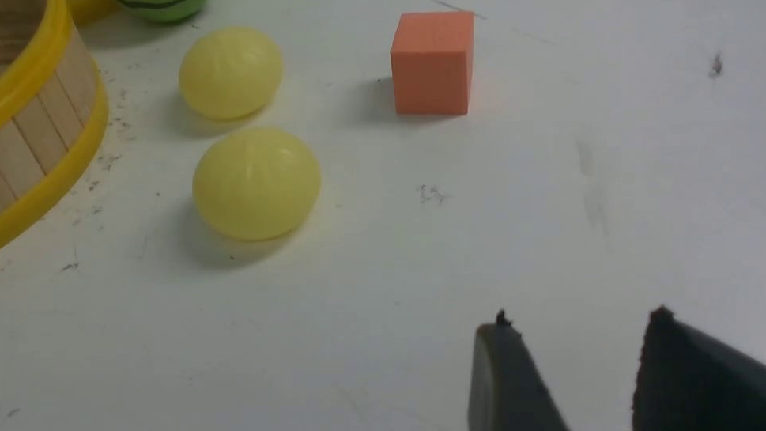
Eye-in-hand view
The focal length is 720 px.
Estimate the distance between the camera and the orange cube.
About 32.1 centimeters
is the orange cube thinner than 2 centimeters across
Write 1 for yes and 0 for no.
0
